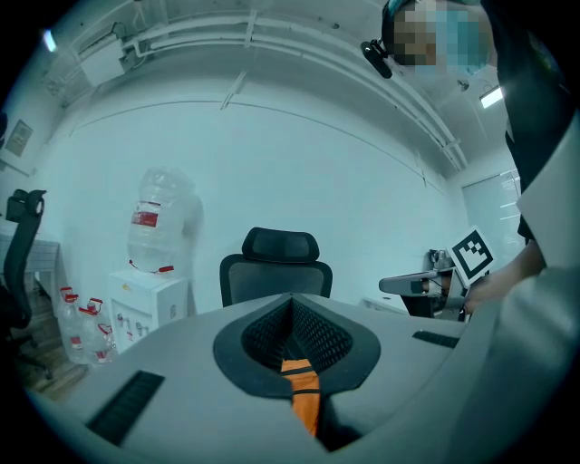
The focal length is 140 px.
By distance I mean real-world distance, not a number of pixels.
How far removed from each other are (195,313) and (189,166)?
0.891 meters

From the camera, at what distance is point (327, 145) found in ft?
3.350

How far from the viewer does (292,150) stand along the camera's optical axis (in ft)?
3.021

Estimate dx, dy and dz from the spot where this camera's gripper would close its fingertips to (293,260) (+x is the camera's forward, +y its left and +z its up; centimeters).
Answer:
(54.5, -0.3, -10.0)

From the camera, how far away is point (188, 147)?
726mm

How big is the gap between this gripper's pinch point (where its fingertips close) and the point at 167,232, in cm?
66.3

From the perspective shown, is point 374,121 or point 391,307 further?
point 374,121

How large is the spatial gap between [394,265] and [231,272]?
1277mm

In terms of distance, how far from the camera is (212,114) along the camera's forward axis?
0.804 meters

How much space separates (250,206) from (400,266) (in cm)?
136.2

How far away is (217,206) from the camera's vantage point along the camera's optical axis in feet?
2.403

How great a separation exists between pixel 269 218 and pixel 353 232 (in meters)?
0.610

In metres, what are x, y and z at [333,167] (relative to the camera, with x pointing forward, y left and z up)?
(0.995, -0.338, 0.487)

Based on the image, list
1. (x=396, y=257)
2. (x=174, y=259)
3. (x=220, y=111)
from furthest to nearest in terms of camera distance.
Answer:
(x=396, y=257), (x=220, y=111), (x=174, y=259)

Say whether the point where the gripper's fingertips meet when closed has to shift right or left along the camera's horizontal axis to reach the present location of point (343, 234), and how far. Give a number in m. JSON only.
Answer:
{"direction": "right", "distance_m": 0.356}

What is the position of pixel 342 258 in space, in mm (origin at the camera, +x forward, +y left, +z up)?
(888, -349, -203)

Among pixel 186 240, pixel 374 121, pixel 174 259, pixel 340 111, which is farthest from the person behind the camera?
pixel 374 121

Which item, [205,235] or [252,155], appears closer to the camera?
[205,235]

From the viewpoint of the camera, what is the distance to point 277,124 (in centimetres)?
93.1

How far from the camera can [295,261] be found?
2.149 ft

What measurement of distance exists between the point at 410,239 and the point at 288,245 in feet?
4.354

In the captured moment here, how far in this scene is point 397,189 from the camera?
1.192 meters

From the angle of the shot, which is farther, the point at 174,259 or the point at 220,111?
the point at 220,111

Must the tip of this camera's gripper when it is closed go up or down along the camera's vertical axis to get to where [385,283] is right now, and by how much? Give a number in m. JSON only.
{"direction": "down", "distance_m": 0.037}

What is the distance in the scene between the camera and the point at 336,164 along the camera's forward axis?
1009 mm

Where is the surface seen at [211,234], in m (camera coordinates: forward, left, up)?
(0.700, 0.442, -0.029)

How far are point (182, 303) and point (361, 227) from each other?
1232mm
